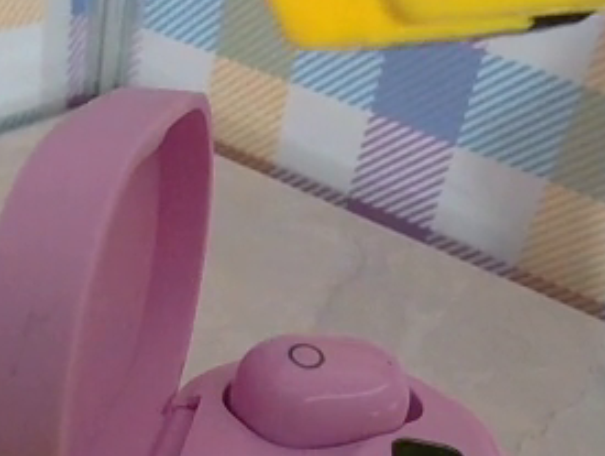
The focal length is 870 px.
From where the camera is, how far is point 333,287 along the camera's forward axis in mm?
671

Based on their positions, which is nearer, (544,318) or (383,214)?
(544,318)

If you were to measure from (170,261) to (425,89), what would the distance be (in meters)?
0.703

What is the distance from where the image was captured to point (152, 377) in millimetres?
104

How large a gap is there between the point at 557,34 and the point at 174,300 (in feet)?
2.199

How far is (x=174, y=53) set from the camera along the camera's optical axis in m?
0.905

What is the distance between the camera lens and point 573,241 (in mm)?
762

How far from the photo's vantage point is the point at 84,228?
0.199ft

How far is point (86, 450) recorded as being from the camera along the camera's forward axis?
8.2 centimetres

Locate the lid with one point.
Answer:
(82,333)

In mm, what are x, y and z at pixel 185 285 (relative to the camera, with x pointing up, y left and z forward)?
(-7, 15, 110)

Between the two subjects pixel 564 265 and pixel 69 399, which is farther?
pixel 564 265

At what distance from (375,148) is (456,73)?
4.26 inches

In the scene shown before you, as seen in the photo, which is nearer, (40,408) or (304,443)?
(40,408)

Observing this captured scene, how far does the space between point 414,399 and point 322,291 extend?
21.91 inches

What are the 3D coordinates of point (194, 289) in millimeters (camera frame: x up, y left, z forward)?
(-8, 14, 111)

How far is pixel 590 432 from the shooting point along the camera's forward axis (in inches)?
22.43

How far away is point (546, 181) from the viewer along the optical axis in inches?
29.87
